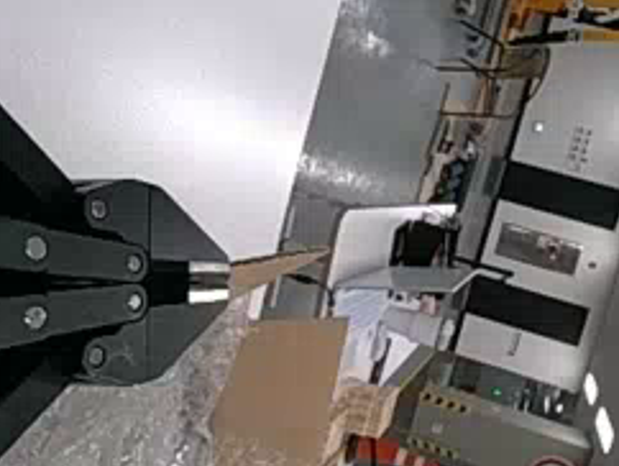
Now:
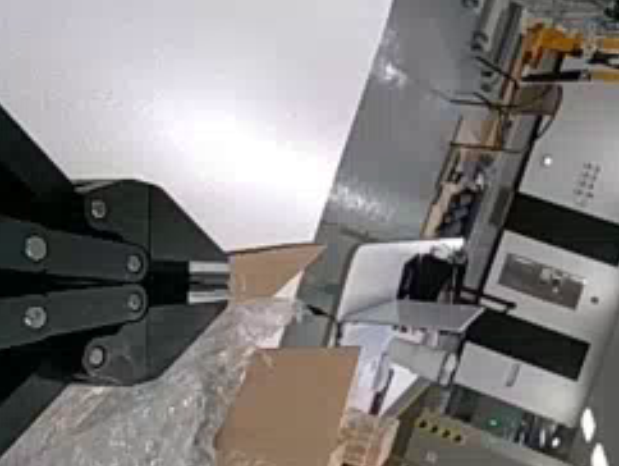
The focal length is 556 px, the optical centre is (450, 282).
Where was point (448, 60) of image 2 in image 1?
[432, 25]
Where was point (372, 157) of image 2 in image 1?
[359, 128]
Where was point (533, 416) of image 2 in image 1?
[536, 383]
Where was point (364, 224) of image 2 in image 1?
[356, 196]
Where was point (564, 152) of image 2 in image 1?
[554, 117]
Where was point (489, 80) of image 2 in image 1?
[475, 45]
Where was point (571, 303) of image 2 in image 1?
[569, 269]
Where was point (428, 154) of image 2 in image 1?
[416, 124]
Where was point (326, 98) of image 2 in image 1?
[291, 41]
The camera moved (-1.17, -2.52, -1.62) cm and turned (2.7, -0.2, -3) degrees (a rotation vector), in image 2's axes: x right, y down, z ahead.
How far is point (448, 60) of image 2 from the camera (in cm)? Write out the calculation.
Same point in image 1: (432, 25)
Lens distortion: small
Without the rotation = (432, 25) rotated by (-2.7, 0.2, 3) degrees = (447, 56)
Parallax in y = 56 − 60 = -4 px, too small to triangulate
Depth ≈ 366.9 cm
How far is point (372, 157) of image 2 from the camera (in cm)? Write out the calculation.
Same point in image 1: (359, 128)
Lens distortion: small
Without the rotation = (359, 128) rotated by (-2.7, 0.2, 3) degrees = (369, 152)
Parallax in y = 152 − 157 = -5 px, too small to triangulate
Depth ≈ 304.9 cm
